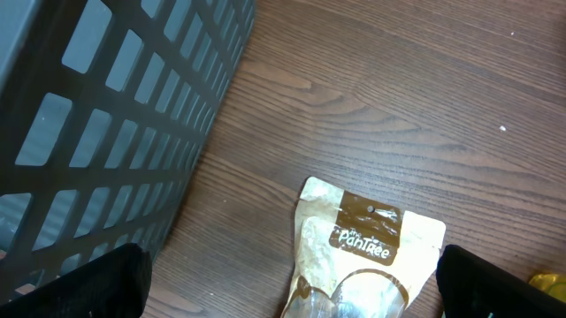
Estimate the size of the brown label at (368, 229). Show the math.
Actual size: about 6.9 cm
Opposite edges: (337, 219), (399, 239)
Apparent size = sqrt((399 - 337)^2 + (239 - 219)^2) = 65 px
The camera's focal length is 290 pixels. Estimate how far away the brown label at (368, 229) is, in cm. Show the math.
Depth = focal length * actual size / apparent size = 290 * 6.9 / 65 = 30.8 cm
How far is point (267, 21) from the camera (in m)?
0.341
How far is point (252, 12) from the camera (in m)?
0.286
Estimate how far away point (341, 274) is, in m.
0.300
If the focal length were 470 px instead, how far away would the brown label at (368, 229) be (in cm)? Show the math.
Depth = focal length * actual size / apparent size = 470 * 6.9 / 65 = 49.9 cm
